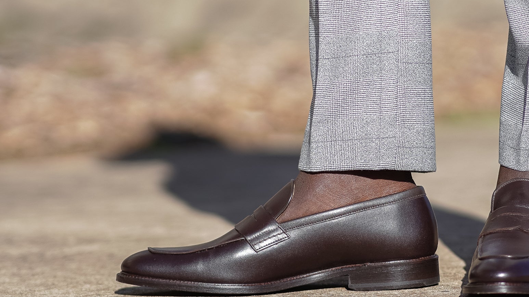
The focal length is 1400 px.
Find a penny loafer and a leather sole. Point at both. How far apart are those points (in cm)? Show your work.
Penny loafer: at (305, 250), depth ≈ 131.0 cm
Leather sole: at (321, 277), depth ≈ 131.9 cm
Difference in the image plane ≈ 3.1 cm
Depth difference = 131.9 - 131.0 = 0.9 cm
Distance = sqrt(difference in the image plane^2 + depth difference^2) = sqrt(3.1^2 + 0.9^2) = 3.2 cm
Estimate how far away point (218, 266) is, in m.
1.300
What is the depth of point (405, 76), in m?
1.318
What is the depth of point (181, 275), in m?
1.299
